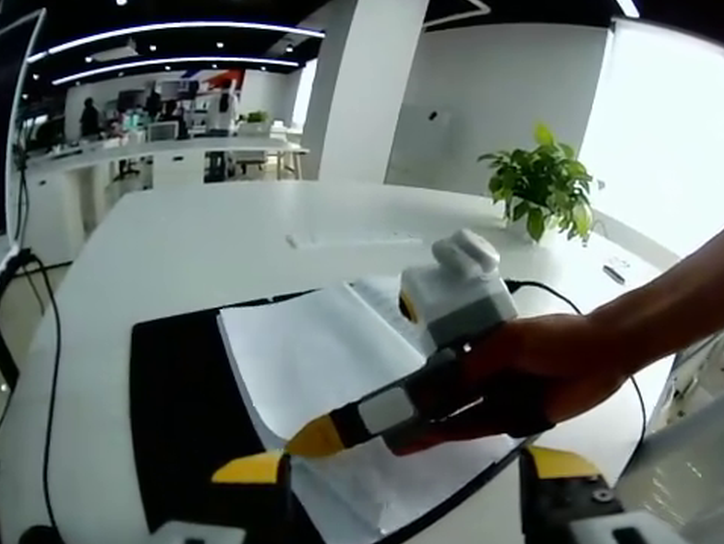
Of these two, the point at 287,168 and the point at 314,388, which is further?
the point at 287,168

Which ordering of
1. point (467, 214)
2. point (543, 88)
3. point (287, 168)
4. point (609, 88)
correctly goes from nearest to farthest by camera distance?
point (467, 214) → point (609, 88) → point (543, 88) → point (287, 168)

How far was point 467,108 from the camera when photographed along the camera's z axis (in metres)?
2.915

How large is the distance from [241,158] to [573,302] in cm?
419.0

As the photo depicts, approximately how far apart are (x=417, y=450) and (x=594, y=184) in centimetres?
100.6

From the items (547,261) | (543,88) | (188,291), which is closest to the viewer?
(188,291)

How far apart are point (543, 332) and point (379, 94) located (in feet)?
10.165

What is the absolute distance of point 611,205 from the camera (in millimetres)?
1878

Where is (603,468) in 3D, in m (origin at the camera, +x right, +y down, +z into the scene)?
(0.232, 0.189, 0.199)

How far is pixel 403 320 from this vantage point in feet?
1.248

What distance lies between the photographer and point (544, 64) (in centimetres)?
213.4

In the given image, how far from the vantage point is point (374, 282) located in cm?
45.4

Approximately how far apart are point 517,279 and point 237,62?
7.324 meters

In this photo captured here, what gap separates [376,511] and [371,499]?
1.0 centimetres

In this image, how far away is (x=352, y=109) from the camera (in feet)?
8.838

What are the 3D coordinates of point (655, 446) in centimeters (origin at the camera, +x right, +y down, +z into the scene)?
(33.2, 19.2, 20.5)

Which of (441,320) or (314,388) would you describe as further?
(314,388)

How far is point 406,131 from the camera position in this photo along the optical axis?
11.635 feet

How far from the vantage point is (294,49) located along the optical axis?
5.640 metres

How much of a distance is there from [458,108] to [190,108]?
3784 mm

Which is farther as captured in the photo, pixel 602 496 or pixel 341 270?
pixel 341 270

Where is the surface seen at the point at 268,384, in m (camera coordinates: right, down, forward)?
(-0.088, 0.100, 0.272)

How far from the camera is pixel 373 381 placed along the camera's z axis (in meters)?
0.289
